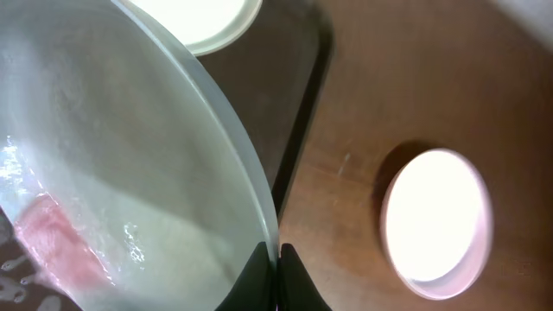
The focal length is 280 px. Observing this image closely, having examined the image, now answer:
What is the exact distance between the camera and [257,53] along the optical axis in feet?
1.019

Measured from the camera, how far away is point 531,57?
525 millimetres

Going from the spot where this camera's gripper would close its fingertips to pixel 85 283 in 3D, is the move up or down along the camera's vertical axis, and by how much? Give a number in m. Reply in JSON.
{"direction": "down", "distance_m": 0.035}

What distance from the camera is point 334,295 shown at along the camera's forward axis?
311 millimetres

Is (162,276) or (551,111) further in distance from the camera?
(551,111)

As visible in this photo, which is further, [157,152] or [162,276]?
[162,276]

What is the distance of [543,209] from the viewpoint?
18.85 inches

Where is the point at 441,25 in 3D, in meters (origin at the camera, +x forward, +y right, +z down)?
(0.439, 0.266, -0.205)

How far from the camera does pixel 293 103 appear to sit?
0.320 meters

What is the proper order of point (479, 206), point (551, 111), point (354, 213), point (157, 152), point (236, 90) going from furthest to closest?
point (551, 111), point (479, 206), point (354, 213), point (236, 90), point (157, 152)

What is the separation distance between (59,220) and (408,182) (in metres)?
0.354

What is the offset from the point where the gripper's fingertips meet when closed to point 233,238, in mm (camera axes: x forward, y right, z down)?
(18, -16, -1)

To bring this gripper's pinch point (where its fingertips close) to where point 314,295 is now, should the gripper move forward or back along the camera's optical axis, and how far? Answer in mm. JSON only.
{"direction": "back", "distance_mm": 34}

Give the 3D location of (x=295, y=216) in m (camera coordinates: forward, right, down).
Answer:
(0.304, 0.023, 0.067)

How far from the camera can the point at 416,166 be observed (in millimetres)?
358

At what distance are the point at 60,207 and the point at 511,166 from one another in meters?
0.598

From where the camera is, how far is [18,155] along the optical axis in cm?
13.5

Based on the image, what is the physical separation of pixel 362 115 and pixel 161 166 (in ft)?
0.961

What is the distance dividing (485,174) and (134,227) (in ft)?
1.632

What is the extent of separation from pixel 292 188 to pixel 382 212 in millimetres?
122

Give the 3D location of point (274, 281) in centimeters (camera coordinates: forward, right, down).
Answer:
(7.8, 0.0, 3.5)

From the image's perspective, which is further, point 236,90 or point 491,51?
point 491,51

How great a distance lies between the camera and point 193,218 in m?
0.120

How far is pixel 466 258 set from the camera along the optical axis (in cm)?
38.7

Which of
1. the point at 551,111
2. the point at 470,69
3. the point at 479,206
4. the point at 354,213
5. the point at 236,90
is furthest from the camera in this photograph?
the point at 551,111

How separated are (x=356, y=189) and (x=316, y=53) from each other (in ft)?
0.563

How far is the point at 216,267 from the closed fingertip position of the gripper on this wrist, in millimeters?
40
